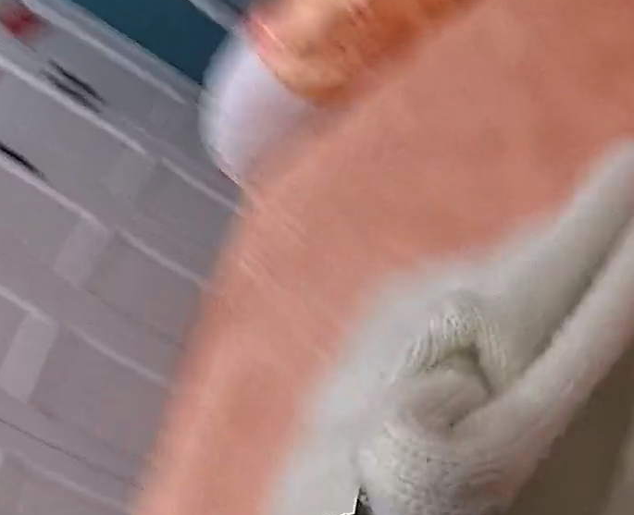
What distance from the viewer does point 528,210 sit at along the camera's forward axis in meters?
0.385

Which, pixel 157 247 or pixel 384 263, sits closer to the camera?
pixel 384 263

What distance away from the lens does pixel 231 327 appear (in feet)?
2.860

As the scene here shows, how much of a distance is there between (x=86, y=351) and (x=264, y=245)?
0.805 meters

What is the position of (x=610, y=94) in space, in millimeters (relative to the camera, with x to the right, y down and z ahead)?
(212, -128, 374)

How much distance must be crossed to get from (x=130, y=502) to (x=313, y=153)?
3.247 ft

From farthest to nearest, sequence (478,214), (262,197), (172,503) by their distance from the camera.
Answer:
(262,197) > (172,503) > (478,214)

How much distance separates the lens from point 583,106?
0.398 m

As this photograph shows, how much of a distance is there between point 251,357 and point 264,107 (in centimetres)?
63.8

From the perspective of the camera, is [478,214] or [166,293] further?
[166,293]

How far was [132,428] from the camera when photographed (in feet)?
4.807

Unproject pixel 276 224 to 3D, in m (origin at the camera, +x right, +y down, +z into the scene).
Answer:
(-0.071, -0.058, 0.994)

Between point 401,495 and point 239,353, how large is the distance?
0.694m

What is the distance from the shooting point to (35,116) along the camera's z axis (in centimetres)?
176.3

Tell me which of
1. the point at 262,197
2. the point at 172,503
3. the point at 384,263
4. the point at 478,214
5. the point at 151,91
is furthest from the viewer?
the point at 151,91

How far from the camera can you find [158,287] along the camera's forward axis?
1.762 meters

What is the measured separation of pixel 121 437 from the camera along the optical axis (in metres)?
1.431

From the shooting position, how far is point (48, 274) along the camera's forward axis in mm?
1537

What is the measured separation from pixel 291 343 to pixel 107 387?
3.445 ft

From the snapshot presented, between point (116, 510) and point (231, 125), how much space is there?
984mm

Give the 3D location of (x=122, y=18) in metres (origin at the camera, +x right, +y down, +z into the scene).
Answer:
(-0.827, -0.997, 2.129)

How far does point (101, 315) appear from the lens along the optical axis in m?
1.585
